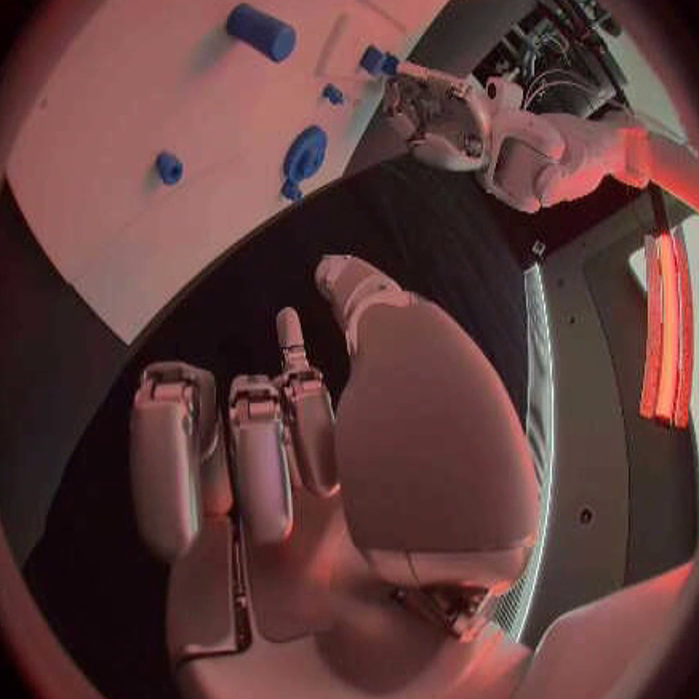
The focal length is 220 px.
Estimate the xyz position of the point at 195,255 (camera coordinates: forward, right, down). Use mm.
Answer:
(178, -155, -77)

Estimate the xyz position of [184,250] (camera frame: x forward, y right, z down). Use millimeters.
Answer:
(157, -152, -74)

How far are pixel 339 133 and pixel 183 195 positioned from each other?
0.218 m

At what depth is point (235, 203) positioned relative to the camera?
0.596 ft

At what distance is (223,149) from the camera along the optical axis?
4.62 inches

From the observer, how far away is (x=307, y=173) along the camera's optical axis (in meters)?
0.220

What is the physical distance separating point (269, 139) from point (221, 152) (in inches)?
2.11

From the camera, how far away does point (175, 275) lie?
0.166 metres

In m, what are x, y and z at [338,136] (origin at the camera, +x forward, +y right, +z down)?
(0.241, -0.015, -0.233)

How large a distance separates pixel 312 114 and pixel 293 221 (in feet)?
0.473

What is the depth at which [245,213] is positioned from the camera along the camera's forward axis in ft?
0.681

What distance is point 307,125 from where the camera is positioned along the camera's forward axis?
0.179 metres

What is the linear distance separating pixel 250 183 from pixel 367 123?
21.7 cm

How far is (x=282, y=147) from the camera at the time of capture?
17.6 cm

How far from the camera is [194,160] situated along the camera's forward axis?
0.102 metres

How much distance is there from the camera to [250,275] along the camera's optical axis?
250 mm

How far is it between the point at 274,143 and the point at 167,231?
0.377 ft

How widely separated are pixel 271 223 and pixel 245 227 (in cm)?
5.1
